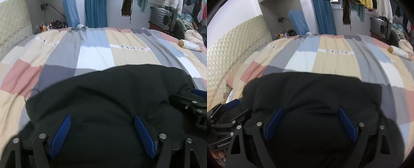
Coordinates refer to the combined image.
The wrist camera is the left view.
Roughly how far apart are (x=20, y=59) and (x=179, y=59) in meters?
0.843

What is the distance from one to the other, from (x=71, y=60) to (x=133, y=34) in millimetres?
470

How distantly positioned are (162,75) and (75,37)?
22.68 inches

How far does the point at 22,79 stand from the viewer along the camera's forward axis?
0.326 meters

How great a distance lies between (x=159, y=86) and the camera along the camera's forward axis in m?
0.132

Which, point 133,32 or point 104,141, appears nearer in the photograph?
point 104,141

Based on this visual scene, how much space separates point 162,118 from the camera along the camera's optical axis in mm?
104

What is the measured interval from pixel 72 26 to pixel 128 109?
0.981 m

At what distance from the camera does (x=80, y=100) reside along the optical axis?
12.6 centimetres

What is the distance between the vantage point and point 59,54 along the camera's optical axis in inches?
17.54

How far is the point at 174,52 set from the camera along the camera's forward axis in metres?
0.510

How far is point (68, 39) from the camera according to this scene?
0.558 metres

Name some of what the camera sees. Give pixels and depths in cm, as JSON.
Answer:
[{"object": "patchwork quilt", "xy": [95, 57], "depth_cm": 44.6}]

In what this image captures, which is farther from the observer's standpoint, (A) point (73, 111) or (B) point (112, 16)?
(B) point (112, 16)

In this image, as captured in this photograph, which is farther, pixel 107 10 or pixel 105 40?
pixel 107 10

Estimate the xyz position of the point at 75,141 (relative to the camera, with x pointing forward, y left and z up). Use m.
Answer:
(0.085, 0.027, -0.057)

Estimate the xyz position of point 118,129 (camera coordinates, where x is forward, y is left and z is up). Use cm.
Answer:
(9.8, -1.6, -4.8)

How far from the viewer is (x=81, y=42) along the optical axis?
53.1 centimetres
